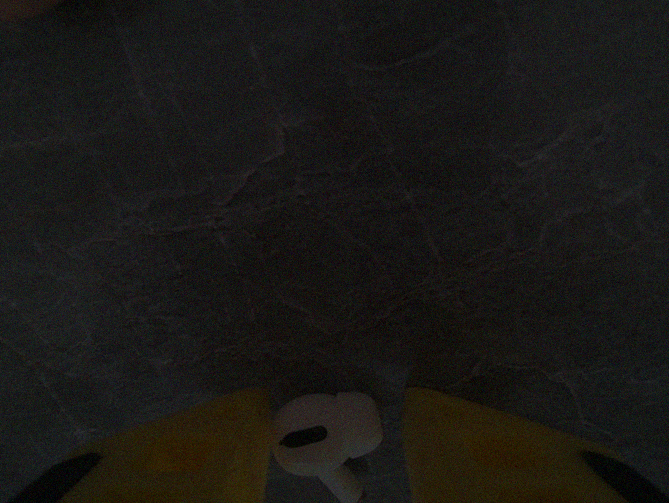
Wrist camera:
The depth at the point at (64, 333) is four inches.
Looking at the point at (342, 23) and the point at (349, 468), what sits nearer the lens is the point at (342, 23).
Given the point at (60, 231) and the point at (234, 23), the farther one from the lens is the point at (60, 231).
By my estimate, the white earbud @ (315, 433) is three inches from the camera.
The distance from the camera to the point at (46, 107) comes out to three inches.
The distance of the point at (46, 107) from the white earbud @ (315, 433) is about three inches.
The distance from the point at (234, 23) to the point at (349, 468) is four inches.
